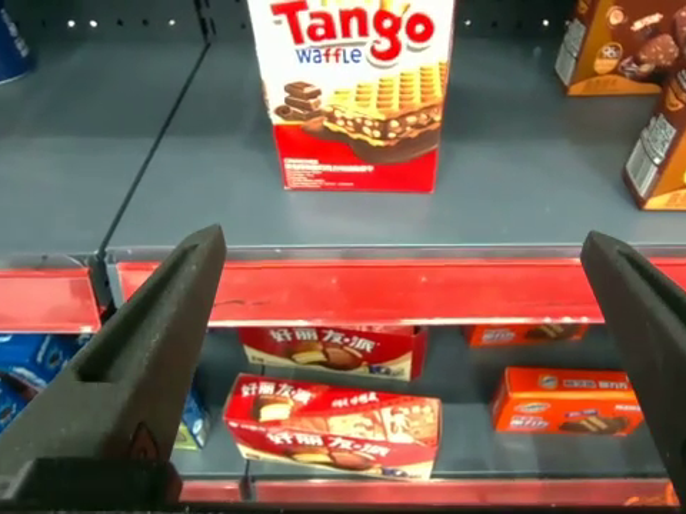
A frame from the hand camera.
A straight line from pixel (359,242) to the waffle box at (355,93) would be 9.1 centimeters long.
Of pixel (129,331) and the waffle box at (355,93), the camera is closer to pixel (129,331).
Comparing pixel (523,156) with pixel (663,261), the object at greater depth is pixel (523,156).
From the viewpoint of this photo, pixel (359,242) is 29.7 centimeters away.
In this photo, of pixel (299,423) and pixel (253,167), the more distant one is pixel (299,423).
